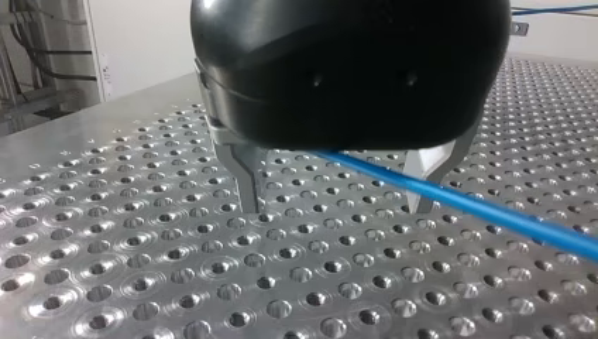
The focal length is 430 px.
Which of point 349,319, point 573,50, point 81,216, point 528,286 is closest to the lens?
point 349,319

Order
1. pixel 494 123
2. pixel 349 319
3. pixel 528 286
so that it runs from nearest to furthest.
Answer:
pixel 349 319, pixel 528 286, pixel 494 123

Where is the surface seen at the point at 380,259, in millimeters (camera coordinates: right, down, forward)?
(32, 32, 178)

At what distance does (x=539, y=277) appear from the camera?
17.4 cm

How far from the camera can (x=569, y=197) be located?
23.7 cm

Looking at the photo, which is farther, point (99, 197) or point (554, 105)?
point (554, 105)

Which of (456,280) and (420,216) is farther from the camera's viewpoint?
(420,216)

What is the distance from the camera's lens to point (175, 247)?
0.582 ft

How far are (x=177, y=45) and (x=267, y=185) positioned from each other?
128.8cm

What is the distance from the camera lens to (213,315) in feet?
0.478

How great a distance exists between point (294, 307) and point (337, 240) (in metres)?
0.045

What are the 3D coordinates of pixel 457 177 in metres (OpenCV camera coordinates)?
(0.090, -0.003, 0.251)

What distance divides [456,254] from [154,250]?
12.6 centimetres

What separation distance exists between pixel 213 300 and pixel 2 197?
12.8 centimetres

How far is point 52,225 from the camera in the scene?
0.611 feet

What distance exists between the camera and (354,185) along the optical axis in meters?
0.236

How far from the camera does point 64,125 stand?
0.287 meters

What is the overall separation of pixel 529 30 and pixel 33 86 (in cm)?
188.8

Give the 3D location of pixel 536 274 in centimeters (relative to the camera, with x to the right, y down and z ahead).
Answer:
(9.5, 3.7, 17.5)

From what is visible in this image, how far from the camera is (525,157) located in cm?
28.4

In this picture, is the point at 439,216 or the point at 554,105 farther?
the point at 554,105

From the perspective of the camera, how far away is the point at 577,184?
0.251m

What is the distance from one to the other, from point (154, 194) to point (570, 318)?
0.186 metres
